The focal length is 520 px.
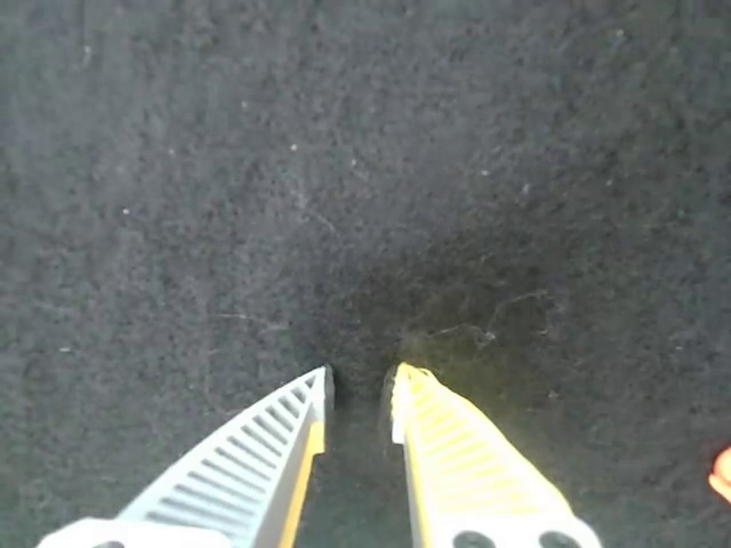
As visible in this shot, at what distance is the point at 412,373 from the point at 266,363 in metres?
0.041

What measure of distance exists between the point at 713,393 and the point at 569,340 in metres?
0.043

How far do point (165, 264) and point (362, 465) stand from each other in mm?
80

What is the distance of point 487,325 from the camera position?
0.425 feet

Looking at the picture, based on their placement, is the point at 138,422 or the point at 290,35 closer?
the point at 290,35

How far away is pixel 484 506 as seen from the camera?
0.260 ft

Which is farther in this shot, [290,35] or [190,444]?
[190,444]

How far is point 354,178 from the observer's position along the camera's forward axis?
0.377 ft

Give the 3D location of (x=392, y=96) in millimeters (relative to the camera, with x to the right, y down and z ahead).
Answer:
(8, -36, 107)

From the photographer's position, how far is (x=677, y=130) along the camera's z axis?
10.6cm

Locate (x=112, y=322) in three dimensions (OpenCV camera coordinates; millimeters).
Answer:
(-63, 14, 136)

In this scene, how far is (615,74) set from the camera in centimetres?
10.2

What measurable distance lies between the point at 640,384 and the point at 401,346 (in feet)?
0.207

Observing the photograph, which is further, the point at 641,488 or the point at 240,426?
the point at 641,488

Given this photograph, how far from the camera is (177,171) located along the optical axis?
0.385 feet

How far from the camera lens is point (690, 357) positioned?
0.428 ft

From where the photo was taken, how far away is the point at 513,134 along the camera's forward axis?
4.27 inches

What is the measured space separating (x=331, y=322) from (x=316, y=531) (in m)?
0.078

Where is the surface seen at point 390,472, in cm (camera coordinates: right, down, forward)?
(1.1, 6.0, 15.3)

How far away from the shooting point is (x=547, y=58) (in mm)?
102

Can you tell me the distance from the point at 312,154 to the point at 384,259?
0.098 ft
